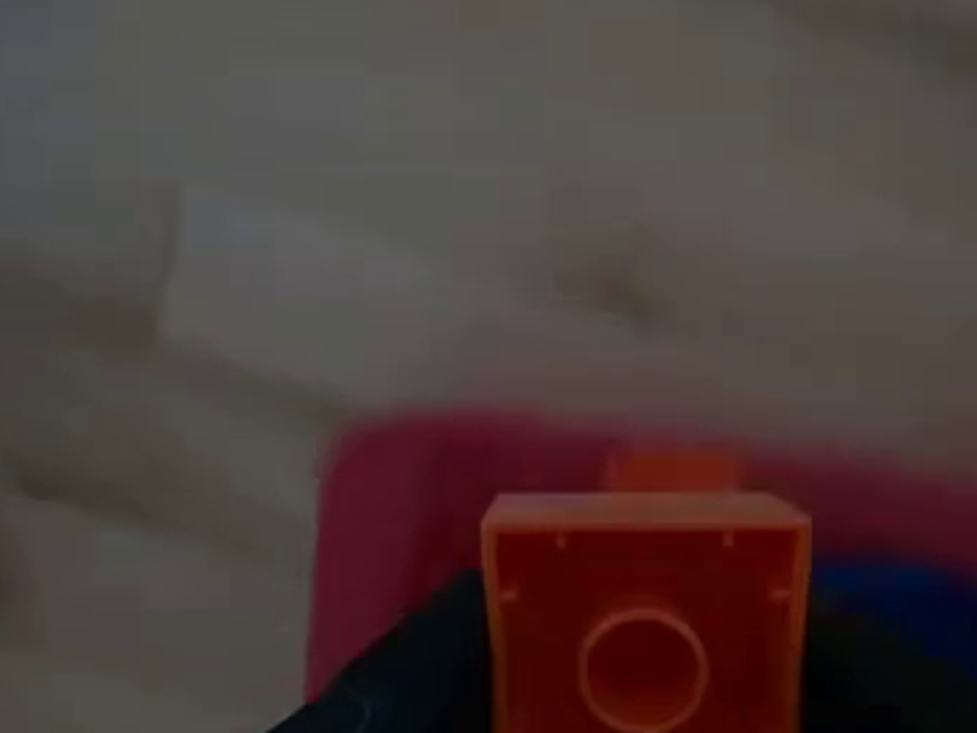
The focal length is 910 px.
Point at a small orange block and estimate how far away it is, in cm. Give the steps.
Pixel: (645, 583)
Edges: (494, 664), (799, 664)
Size in pixels = 799 − 494 = 305 px
Real size ≈ 2.9 cm
Depth = focal length × real size / size in pixels = 910 × 2.9 / 305 = 8.7 cm
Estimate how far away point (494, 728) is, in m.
0.090
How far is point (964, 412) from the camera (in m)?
0.238
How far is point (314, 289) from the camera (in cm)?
23.8
